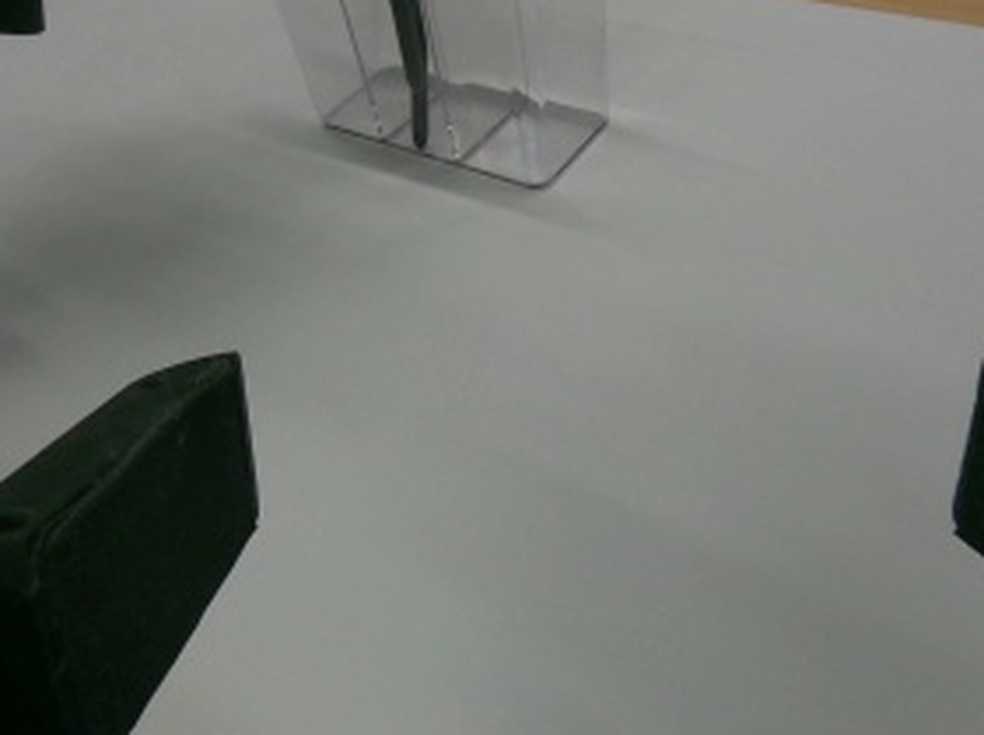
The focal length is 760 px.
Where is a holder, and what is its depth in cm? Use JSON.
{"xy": [446, 26], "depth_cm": 27.1}
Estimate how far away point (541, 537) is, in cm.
20.6
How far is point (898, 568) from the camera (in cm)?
19.0
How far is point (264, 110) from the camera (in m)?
0.374
